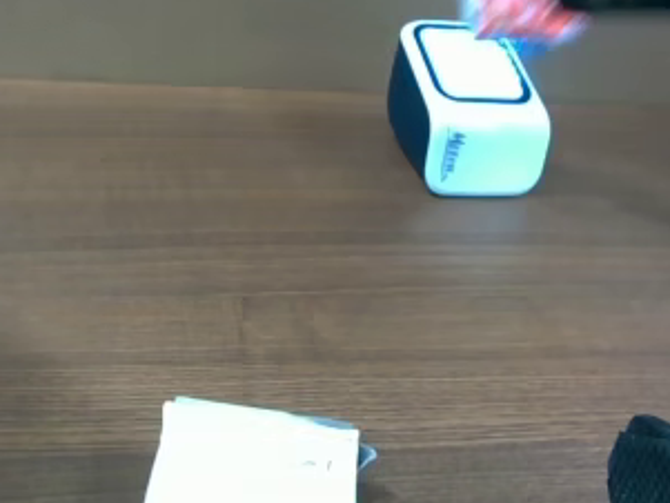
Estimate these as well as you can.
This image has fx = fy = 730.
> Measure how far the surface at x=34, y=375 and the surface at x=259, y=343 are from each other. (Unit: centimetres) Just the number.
10.9
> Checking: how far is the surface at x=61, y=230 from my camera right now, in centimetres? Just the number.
41.1
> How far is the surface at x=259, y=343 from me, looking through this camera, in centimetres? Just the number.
36.5
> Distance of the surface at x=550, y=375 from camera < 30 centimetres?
no
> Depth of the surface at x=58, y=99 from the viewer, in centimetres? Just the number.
54.5
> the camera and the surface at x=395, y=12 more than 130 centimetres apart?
no
